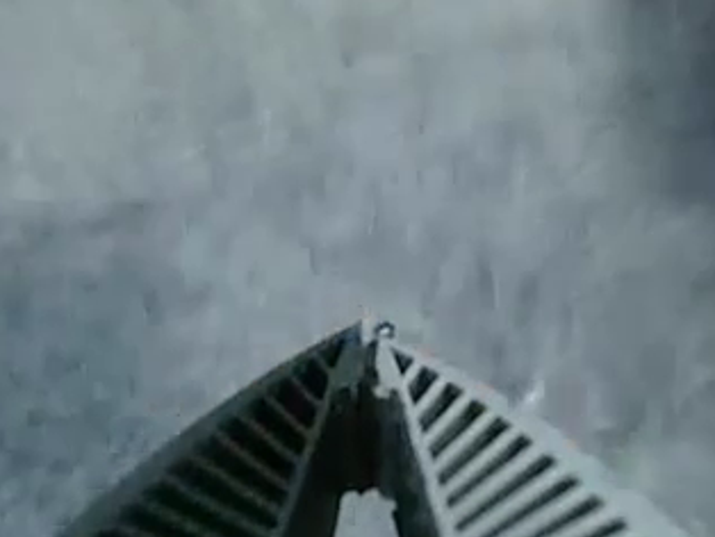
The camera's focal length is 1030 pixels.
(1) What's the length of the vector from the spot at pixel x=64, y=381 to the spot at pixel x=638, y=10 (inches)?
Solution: They're about 5.8 inches apart.
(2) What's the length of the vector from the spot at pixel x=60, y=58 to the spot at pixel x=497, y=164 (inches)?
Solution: They're about 4.1 inches apart.
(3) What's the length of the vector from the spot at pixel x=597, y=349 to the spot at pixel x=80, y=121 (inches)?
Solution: They're about 4.9 inches apart.
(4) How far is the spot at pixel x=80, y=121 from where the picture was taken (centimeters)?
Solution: Roughly 23.4 centimeters.
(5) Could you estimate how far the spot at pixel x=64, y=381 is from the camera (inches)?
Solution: 8.5 inches.
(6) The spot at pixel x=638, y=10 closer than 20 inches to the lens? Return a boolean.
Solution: True
